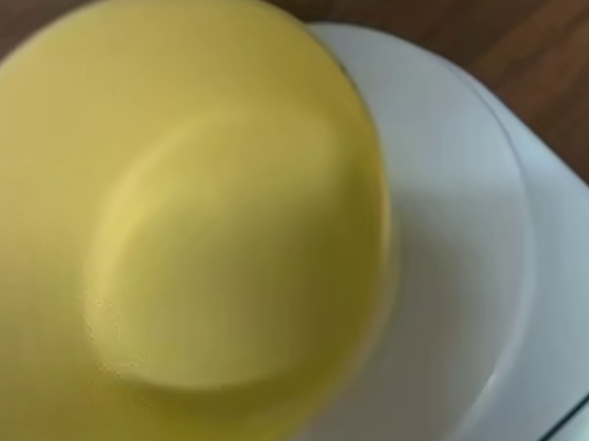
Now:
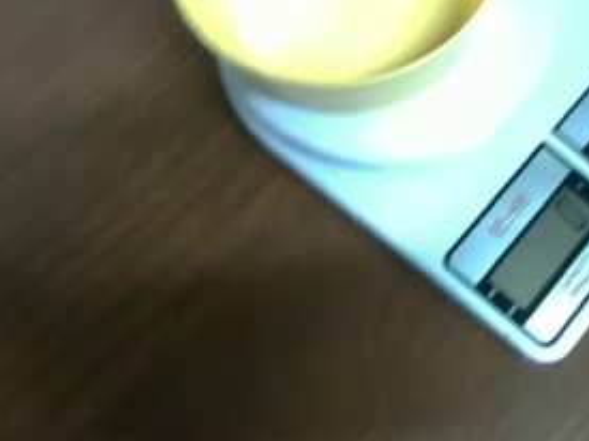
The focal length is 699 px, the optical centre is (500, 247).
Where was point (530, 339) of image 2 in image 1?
out of view
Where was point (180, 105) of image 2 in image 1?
hidden
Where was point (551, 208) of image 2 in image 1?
out of view
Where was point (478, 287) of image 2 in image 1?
out of view
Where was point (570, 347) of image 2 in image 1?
out of view
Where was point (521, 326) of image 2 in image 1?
out of view
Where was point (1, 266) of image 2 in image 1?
out of view
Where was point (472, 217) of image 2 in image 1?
out of view
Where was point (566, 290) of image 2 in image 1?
out of view
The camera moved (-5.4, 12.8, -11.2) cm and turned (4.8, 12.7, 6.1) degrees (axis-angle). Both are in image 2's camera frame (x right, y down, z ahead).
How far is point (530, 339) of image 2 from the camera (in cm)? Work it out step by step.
In image 1: out of view, so can't triangulate
Estimated depth ≈ 27.3 cm
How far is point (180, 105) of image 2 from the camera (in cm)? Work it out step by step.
In image 1: hidden, so can't triangulate
Estimated depth ≈ 31.5 cm
